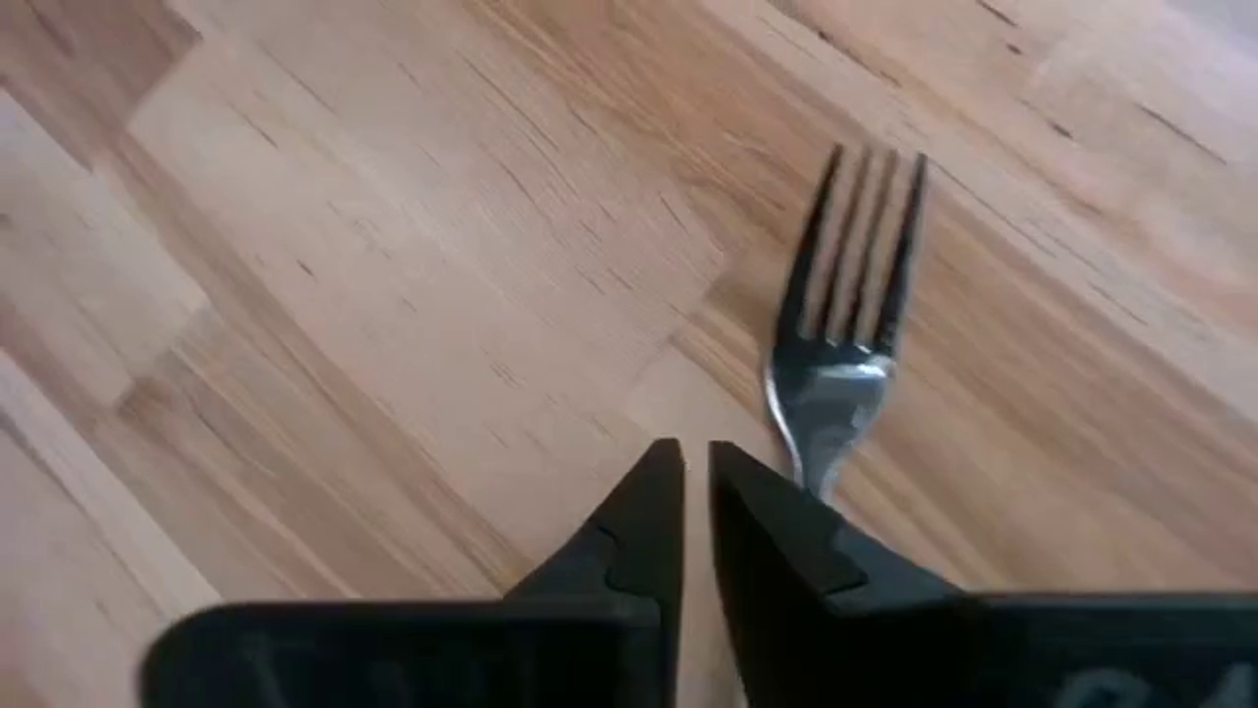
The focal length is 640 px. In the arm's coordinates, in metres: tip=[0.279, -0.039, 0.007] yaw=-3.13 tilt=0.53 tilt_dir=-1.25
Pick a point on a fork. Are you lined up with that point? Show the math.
Fork: at (828, 376)
Going straight down, the gripper lands at: (710, 460)
Offset right in the picture ≈ 0.023 m
Offset up in the picture ≈ 0.017 m
Picture right, in the arm's axes = (cos(yaw), sin(yaw)) = (cos(-3.13), sin(-3.13)) = (-1.000, -0.012)
Picture up, in the arm's axes = (-sin(yaw), cos(yaw)) = (0.012, -1.000)
Move = offset right × picture right + offset up × picture up = 0.023 × (-1.000, -0.012) + 0.017 × (0.012, -1.000) = (-0.023, -0.017) m
Goal = tip + move = (0.279, -0.039) + (-0.023, -0.017) = (0.256, -0.056) m
Length of the move = √((-0.023)² + (-0.017)²) = 0.029 m
Lined up (within 0.02 m)? 0.029 ≥ 0.02, so no
